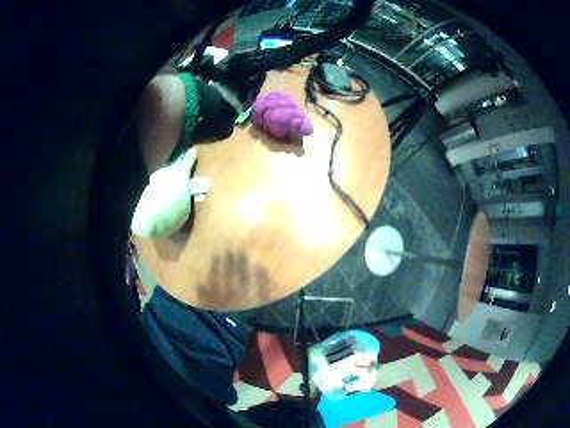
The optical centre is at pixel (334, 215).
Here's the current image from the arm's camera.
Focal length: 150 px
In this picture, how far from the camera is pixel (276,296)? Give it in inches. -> 8.1
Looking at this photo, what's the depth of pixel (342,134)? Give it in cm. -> 26.6
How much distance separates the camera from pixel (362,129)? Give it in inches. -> 11.0
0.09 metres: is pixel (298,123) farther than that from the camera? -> yes
